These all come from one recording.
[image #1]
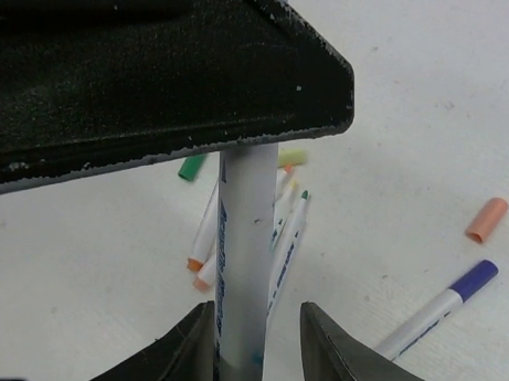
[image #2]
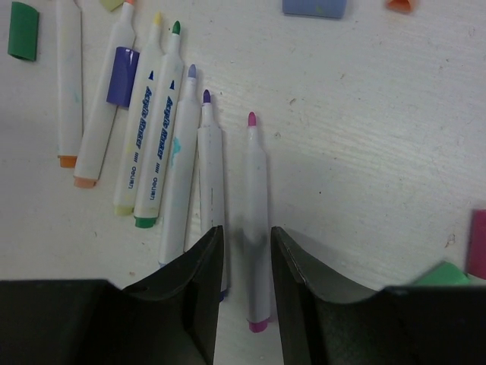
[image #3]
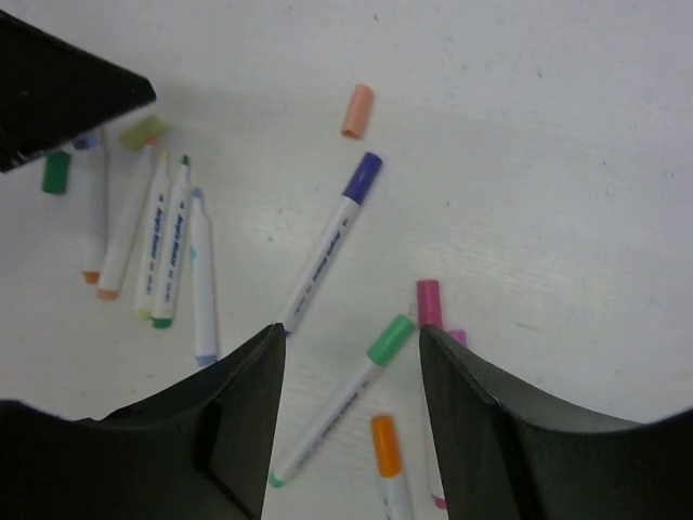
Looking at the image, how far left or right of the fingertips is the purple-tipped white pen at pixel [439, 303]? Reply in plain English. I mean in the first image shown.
Maybe 0.115 m right.

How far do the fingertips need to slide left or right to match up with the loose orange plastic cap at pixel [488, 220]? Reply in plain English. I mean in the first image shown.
Best guess: 0.150 m right.

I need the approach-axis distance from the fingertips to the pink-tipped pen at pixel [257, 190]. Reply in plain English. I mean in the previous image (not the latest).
0.014 m along the approach axis.

